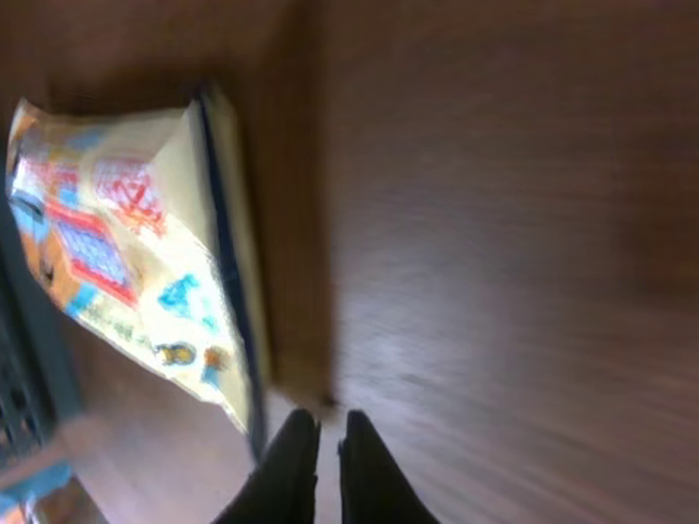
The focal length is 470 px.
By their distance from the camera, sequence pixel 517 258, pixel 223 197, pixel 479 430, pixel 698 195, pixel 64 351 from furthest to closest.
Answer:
pixel 64 351, pixel 223 197, pixel 479 430, pixel 517 258, pixel 698 195

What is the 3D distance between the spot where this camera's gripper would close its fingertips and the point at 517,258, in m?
0.057

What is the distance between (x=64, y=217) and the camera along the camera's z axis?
0.213 meters

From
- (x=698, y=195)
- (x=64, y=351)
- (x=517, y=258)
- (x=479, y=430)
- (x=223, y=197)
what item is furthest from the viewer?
(x=64, y=351)

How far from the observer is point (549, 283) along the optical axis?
104 millimetres

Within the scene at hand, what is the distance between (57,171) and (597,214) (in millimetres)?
204

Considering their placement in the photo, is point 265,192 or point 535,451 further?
point 265,192

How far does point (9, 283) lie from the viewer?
1.482 ft

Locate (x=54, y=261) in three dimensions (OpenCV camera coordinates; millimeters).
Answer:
(-165, 0, 255)

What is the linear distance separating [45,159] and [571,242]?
21.5 centimetres

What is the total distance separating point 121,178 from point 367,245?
9.1cm

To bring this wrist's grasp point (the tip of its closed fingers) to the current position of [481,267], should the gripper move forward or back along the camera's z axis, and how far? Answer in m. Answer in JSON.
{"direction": "forward", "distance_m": 0.020}

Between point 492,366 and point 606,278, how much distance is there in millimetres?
37

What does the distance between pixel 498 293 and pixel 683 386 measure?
0.039 m

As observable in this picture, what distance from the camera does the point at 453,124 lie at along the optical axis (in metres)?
0.108

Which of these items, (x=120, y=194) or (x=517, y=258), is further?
(x=120, y=194)

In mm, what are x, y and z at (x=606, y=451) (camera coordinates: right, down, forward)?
(56, 42, 106)

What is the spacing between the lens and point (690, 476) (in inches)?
3.77

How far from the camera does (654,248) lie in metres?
0.088

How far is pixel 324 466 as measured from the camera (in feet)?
0.624

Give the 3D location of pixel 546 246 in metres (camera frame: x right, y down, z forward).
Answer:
(0.042, -0.003, 0.102)

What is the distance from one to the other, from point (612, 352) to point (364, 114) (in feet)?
0.264

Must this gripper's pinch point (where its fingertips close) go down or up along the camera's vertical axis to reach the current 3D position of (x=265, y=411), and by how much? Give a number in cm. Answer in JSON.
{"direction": "down", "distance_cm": 3.3}

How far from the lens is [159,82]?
194 mm

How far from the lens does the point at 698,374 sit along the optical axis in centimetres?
9.0

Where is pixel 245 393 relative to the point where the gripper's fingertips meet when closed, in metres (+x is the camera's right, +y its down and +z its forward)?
(-0.035, 0.015, 0.082)

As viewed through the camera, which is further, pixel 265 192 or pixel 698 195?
pixel 265 192
